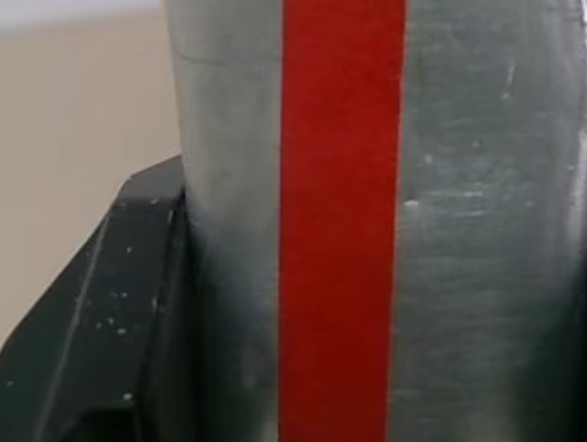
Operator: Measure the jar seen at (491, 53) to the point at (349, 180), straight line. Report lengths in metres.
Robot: 0.015 m
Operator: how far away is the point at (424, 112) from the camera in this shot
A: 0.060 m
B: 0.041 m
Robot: A: 0.060 m
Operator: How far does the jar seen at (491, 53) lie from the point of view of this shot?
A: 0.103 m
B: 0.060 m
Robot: B: 0.060 m
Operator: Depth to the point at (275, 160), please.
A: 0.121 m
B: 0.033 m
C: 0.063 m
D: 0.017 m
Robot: C: 0.063 m
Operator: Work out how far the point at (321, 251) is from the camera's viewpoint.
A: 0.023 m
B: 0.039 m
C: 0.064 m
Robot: C: 0.064 m
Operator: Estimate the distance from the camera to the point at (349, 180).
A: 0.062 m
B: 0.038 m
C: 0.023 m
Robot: A: 0.062 m
